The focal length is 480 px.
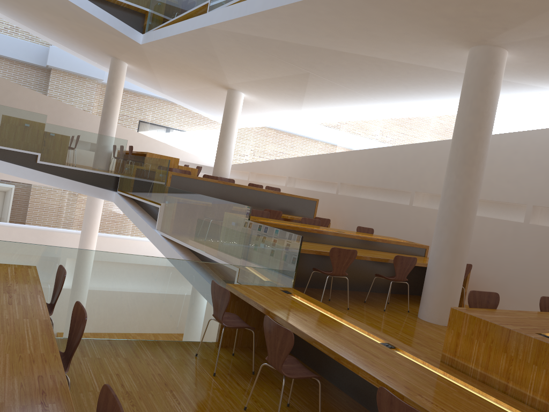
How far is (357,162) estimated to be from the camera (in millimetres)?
10025

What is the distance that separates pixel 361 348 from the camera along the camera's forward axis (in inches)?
126

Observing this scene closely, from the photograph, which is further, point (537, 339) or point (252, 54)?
point (252, 54)

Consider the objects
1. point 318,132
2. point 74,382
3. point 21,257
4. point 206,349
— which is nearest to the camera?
point 74,382

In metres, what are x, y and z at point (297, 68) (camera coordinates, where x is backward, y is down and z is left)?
(-8.44, -2.43, -0.41)

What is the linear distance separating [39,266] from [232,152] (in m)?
8.13

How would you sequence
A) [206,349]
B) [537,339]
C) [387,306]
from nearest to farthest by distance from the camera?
[537,339] → [206,349] → [387,306]

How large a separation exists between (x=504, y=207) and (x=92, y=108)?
11.7m

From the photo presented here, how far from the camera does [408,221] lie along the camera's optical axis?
28.2 ft

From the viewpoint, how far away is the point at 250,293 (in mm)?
4267

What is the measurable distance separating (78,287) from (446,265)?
3.95 m

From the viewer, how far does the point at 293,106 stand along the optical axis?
37.6 ft

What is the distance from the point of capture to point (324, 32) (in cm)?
635

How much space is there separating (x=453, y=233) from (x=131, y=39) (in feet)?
25.9

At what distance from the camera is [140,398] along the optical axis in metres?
3.22

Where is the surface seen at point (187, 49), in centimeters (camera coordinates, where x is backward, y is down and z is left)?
(-922, -304, 168)

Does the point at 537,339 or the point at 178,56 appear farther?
the point at 178,56

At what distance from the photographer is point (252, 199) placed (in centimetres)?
900

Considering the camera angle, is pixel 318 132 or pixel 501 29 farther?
pixel 318 132

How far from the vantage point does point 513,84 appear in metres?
6.69

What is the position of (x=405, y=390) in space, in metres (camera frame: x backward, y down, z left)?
(-2.59, 1.00, -0.71)

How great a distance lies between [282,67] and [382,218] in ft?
11.1

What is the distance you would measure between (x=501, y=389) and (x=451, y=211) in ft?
9.60
